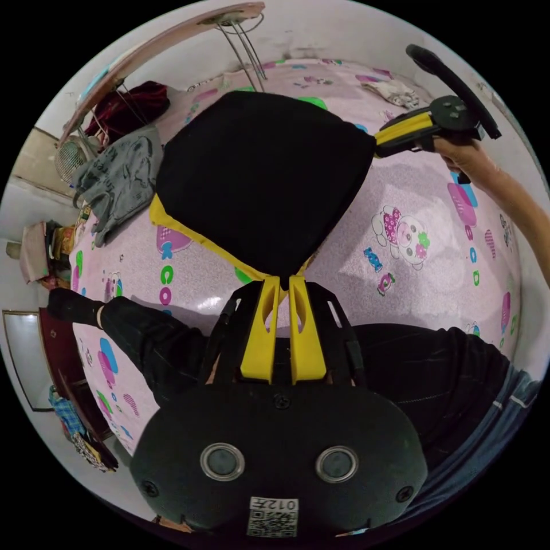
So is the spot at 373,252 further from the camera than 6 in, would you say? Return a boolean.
True
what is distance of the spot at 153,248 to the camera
Close to 37.3 cm.
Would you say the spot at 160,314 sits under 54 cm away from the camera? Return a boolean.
True
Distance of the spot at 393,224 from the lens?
29.7 cm from the camera.
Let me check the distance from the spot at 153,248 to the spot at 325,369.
Roughly 50.3 cm.
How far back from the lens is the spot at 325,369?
Close to 6.2 cm.
